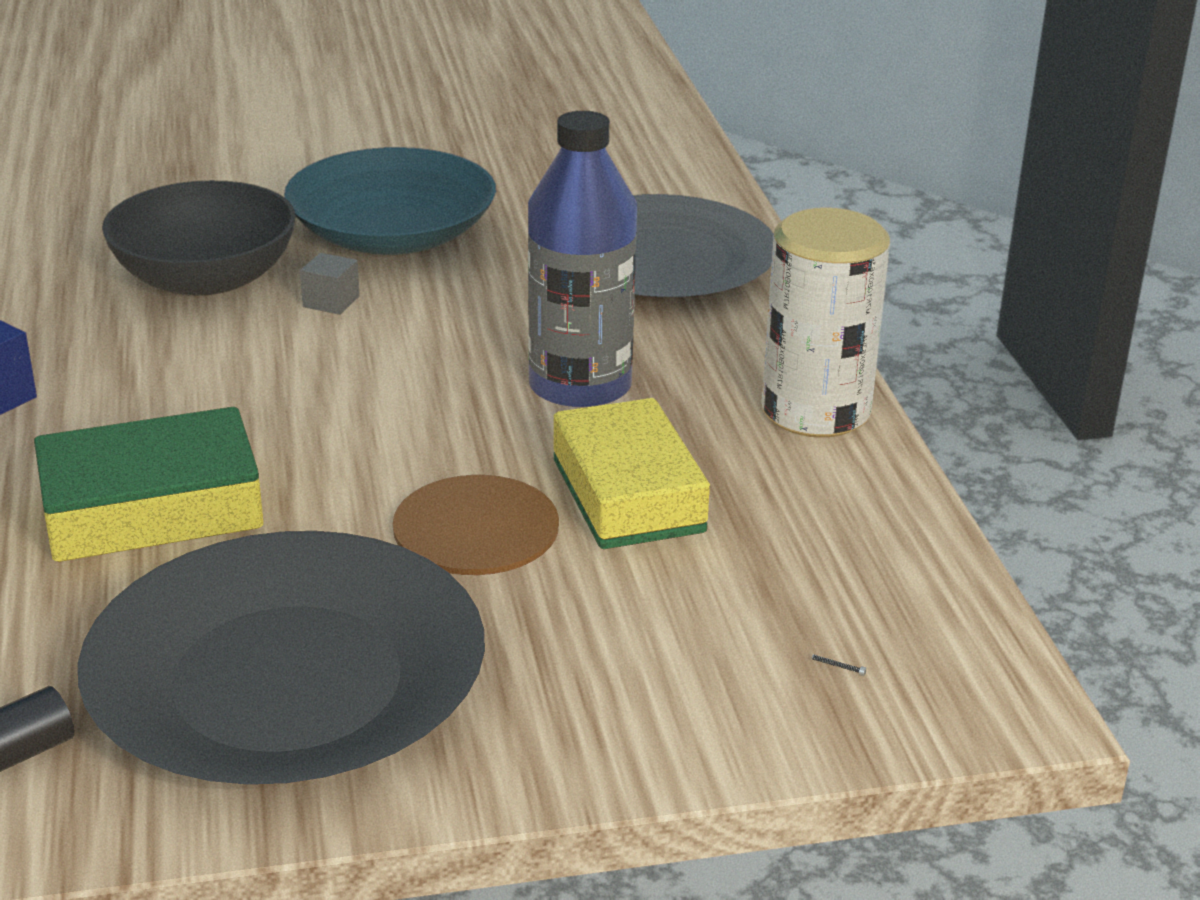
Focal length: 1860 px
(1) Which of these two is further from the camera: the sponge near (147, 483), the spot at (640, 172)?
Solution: The spot at (640, 172) is the more distant one.
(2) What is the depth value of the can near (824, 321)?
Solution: Depth: 1.05 m.
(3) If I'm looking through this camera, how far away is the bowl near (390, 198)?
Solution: 1.36 m from the camera.
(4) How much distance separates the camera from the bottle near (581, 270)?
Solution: Depth: 1.07 m.
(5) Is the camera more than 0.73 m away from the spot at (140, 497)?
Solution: yes
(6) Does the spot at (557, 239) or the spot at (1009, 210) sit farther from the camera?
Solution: The farther one is the spot at (1009, 210).
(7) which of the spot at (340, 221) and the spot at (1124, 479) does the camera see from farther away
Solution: The spot at (1124, 479).
